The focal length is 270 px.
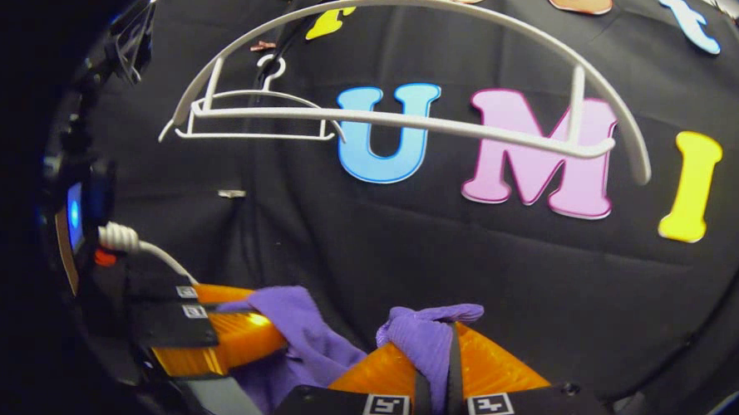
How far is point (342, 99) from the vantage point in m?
0.69

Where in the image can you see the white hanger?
(435, 122)

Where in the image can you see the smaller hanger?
[257, 134]

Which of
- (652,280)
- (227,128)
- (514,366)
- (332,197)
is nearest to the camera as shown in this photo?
(514,366)

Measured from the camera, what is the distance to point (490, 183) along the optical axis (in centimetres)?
47.9

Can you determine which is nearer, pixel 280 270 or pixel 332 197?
pixel 332 197

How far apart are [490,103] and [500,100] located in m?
0.02

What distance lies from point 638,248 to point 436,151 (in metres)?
0.50

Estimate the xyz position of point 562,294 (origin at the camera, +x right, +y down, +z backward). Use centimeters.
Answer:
(38.2, 21.1, -41.2)

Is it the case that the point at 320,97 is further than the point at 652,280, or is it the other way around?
the point at 320,97

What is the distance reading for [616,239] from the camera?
349mm

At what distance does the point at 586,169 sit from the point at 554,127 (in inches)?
4.87

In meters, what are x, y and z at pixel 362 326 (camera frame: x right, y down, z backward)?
(-0.040, 0.393, -0.712)

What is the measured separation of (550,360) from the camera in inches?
16.75

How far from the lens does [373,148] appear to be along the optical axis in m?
0.61

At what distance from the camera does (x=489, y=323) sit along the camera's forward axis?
506 millimetres

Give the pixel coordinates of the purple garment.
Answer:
(426, 334)

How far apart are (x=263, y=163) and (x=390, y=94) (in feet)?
1.60

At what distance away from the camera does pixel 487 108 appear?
1.618 feet

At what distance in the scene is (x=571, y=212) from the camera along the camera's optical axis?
397mm
